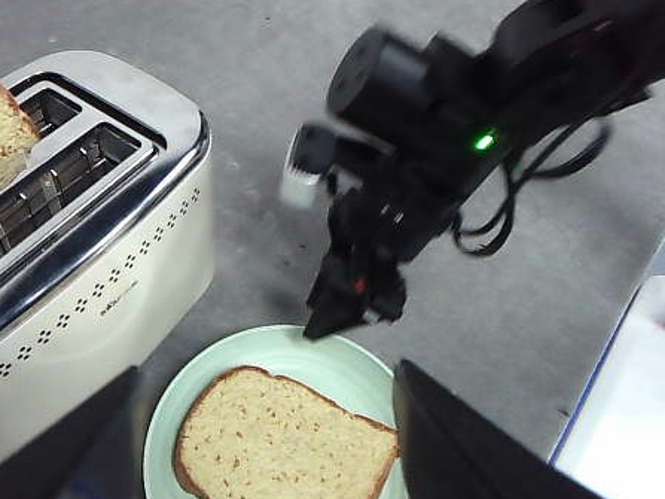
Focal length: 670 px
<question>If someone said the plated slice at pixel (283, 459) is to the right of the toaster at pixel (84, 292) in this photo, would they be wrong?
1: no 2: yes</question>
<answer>1</answer>
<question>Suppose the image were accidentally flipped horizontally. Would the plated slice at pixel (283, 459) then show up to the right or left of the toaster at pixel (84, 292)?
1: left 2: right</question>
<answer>1</answer>
